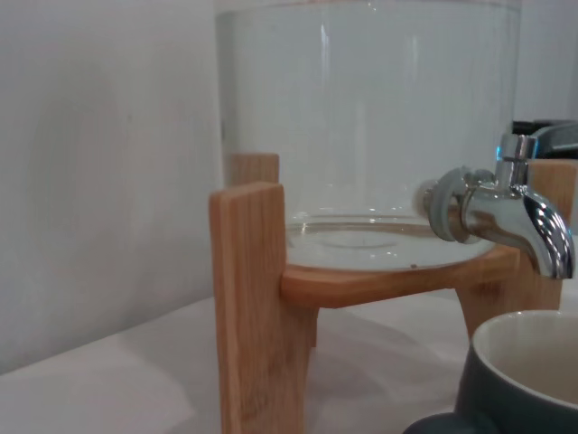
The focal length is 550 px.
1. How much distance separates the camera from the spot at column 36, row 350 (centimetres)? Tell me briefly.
Approximately 39.6 centimetres.
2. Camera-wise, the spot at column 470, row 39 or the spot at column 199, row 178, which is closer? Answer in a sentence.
I'd say the spot at column 470, row 39.
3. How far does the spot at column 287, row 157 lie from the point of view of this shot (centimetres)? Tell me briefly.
Close to 24.2 centimetres.
